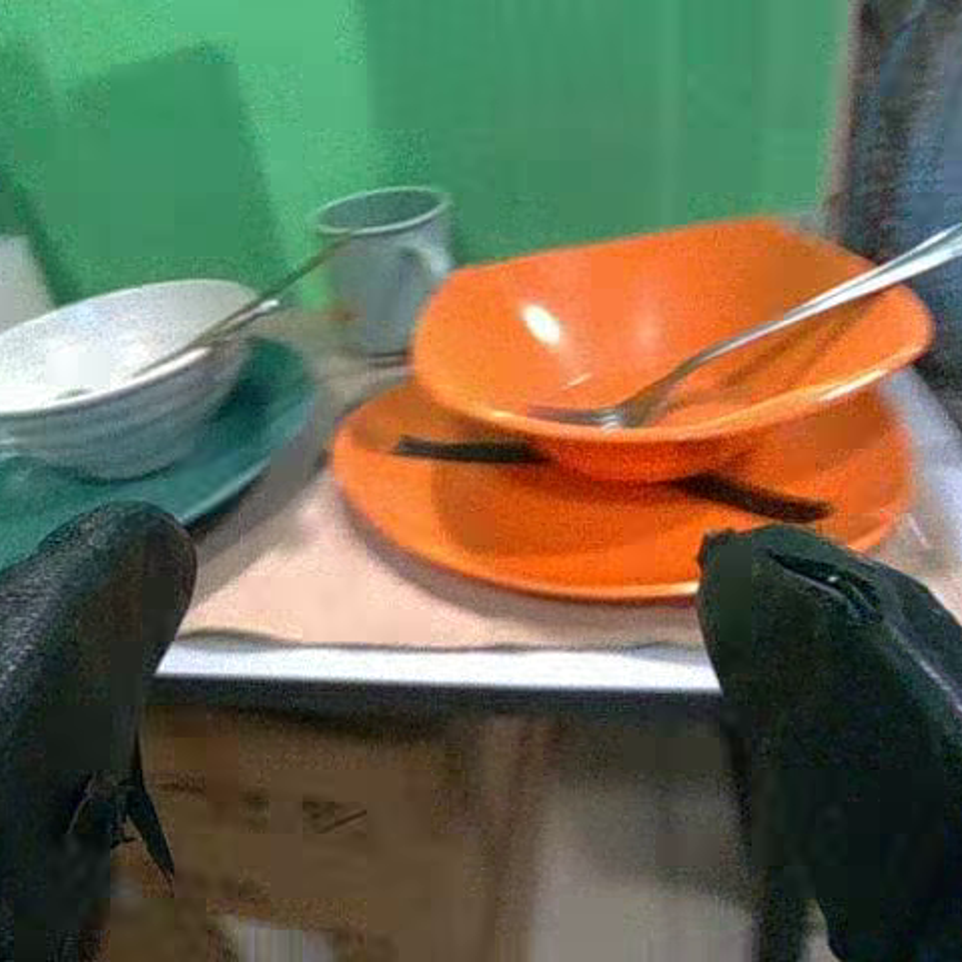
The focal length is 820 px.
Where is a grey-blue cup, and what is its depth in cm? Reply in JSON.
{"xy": [387, 263], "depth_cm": 43.1}
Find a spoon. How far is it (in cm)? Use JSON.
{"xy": [245, 313], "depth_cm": 37.5}
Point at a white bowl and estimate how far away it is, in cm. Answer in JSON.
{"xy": [97, 371], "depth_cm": 43.8}
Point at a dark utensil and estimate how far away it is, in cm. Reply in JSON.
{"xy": [736, 490], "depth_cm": 29.4}
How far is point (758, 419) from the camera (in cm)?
24.4
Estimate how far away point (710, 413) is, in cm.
33.6
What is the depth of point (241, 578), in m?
0.32
